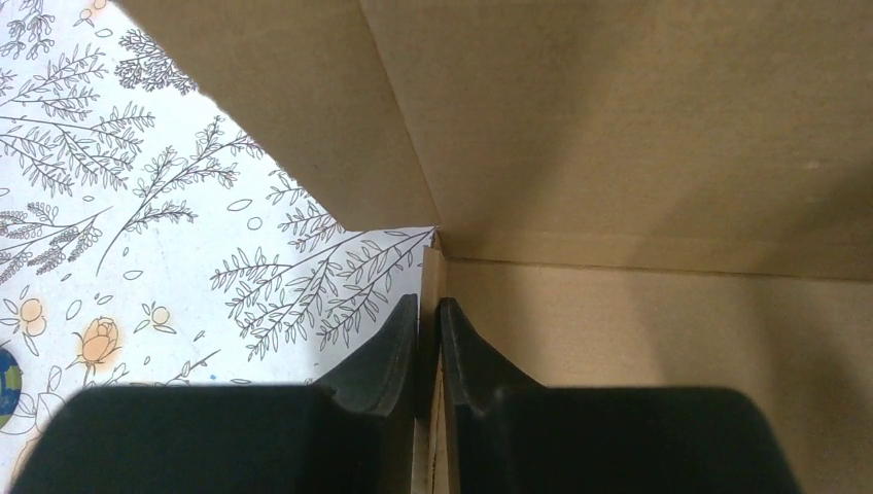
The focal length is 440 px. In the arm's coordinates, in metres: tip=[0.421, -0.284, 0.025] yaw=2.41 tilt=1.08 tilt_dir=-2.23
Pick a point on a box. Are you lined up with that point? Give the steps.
Box: pixel (623, 141)
Spot straight below the gripper: (432, 307)
Offset right in the image ≈ 0.046 m
Offset up in the image ≈ 0.025 m
Image right, in the arm's axes = (cos(yaw), sin(yaw)) = (cos(2.41), sin(2.41)) = (-0.744, 0.668)
Image up, in the arm's axes = (-sin(yaw), cos(yaw)) = (-0.668, -0.744)
Move = offset right × image right + offset up × image up = 0.046 × (-0.744, 0.668) + 0.025 × (-0.668, -0.744) = (-0.051, 0.012) m
Goal = tip + move = (0.421, -0.284) + (-0.051, 0.012) = (0.370, -0.272) m
Distance to move = √((-0.051)² + 0.012²) = 0.052 m
Lined up (within 0.02 m)? 0.052 ≥ 0.02, so no
